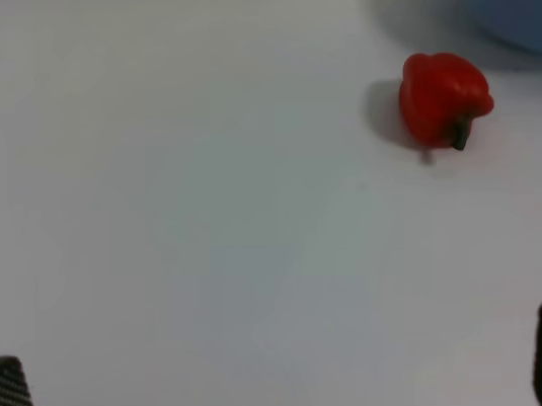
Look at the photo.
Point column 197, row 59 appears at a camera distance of 58cm.
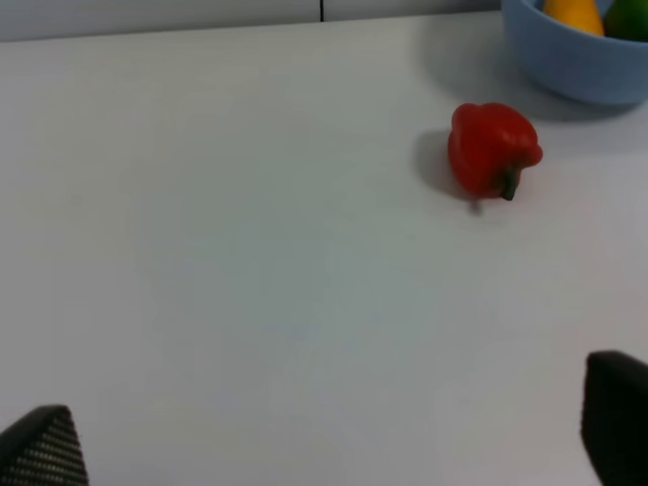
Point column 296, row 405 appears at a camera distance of 38cm.
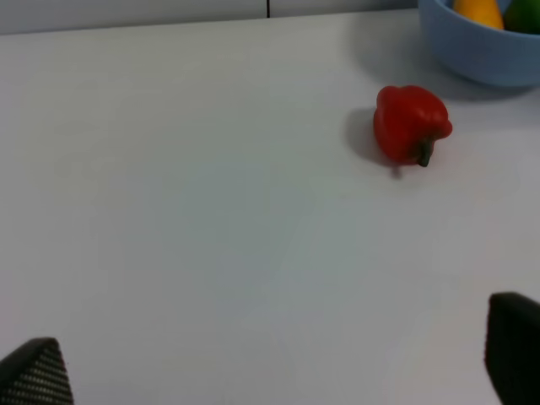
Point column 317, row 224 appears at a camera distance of 45cm.
